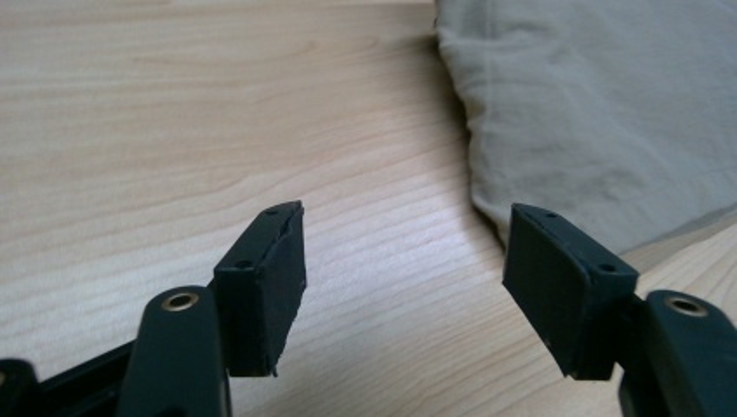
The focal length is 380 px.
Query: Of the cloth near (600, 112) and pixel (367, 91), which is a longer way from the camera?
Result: pixel (367, 91)
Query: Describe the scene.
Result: Two black gripper jaws are open above a pale surface with wood grain. A greyish-beige piece of fabric lies at the upper right, running out of the frame. The rest of the surface in view is bare.
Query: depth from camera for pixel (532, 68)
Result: 170 mm
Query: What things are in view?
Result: Black gripper jaws, a greyish cloth, a wooden surface
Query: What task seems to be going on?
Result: Possibly handling or folding fabric
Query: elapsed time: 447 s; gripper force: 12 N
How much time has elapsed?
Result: 447 s
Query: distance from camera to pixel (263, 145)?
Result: 175 mm
